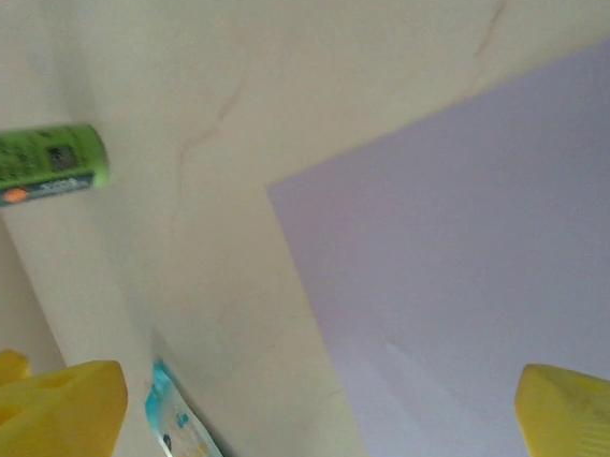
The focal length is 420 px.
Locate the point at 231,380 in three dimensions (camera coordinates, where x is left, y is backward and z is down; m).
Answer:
(0.052, -0.298, 0.108)

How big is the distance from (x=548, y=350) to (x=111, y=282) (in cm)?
35.0

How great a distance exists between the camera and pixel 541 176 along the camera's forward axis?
0.453ft

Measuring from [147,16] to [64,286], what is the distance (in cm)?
33.3

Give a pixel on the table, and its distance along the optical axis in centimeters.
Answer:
[135,104], 27.6 centimeters

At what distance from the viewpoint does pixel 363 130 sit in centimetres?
17.6

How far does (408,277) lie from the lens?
182mm

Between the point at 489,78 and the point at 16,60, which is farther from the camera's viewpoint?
the point at 16,60

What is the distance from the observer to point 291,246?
22.2cm

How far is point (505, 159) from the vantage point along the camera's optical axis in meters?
0.144

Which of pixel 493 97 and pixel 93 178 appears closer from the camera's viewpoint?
pixel 493 97

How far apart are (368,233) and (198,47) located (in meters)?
0.135

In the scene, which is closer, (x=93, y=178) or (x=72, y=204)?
(x=93, y=178)

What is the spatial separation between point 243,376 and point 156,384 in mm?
133

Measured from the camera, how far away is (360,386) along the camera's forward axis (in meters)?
0.220

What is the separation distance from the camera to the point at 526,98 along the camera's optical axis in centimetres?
13.5

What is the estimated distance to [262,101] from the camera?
20.6 cm

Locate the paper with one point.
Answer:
(490,265)

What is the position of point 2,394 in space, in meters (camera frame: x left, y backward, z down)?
(0.054, -0.076, 0.030)
